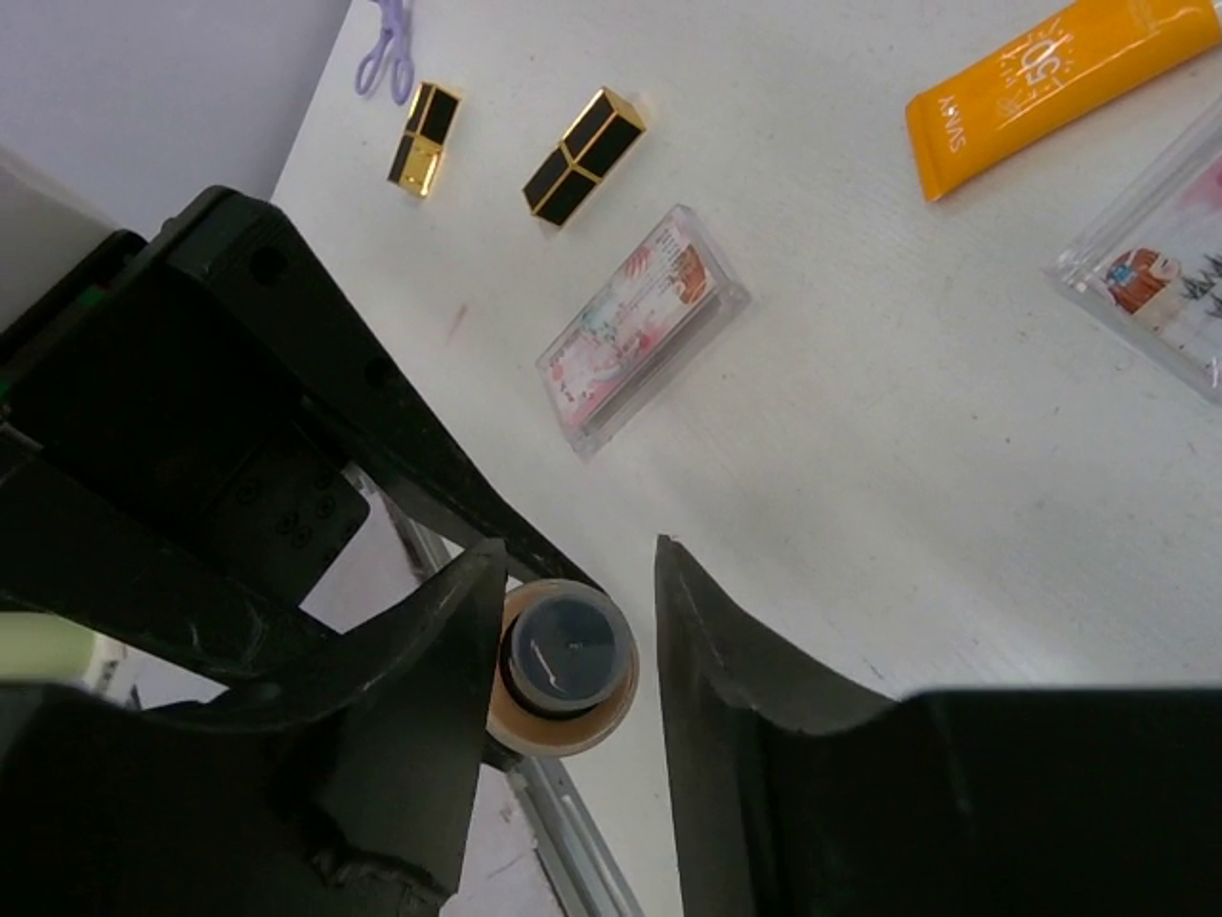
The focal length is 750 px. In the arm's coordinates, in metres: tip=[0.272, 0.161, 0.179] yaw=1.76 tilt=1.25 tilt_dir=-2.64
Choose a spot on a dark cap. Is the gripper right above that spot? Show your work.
Dark cap: pixel (568, 658)
Where the gripper would land: (907, 599)
Offset right in the image ≈ -0.003 m
Offset up in the image ≈ -0.021 m
Image right, in the arm's axes = (cos(yaw), sin(yaw)) = (cos(1.76), sin(1.76)) = (-0.188, 0.982)
Image up, in the arm's axes = (-sin(yaw), cos(yaw)) = (-0.982, -0.188)
Move = offset right × image right + offset up × image up = -0.003 × (-0.188, 0.982) + (-0.021) × (-0.982, -0.188) = (0.021, 0.001) m
New position = tip + move = (0.272, 0.161) + (0.021, 0.001) = (0.293, 0.162) m
Distance to move = √(0.021² + 0.001²) = 0.021 m
Lined up (within 0.02 m)? 0.021 ≥ 0.02, so no
